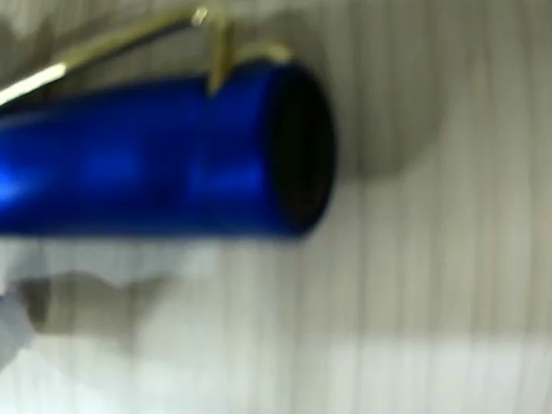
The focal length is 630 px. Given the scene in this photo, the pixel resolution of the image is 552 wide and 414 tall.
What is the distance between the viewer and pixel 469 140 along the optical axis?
1.73 inches

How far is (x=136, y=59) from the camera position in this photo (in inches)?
2.27

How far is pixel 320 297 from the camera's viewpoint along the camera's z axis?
5.0 cm

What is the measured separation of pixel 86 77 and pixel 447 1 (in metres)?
0.04

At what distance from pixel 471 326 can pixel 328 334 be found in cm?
1.2

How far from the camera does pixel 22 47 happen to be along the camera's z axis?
0.07 m

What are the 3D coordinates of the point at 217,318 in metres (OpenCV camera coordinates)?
(-0.005, 0.010, 0.054)

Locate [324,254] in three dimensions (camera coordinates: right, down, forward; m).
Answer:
(0.004, 0.004, 0.049)

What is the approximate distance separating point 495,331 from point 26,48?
0.06 metres

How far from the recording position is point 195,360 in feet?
0.18

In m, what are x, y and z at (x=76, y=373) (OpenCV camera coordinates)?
(-0.022, 0.018, 0.063)

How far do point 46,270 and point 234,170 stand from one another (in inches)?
1.47

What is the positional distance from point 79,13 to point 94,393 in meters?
0.04

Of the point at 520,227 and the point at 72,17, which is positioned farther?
the point at 72,17

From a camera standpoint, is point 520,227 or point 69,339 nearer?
point 520,227

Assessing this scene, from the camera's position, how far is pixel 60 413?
0.212 ft

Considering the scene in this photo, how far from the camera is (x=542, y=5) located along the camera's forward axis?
4.1cm

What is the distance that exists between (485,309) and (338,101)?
2.0cm

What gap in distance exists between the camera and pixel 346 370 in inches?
1.91

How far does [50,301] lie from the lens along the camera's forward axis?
2.56 inches

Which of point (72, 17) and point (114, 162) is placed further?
point (72, 17)
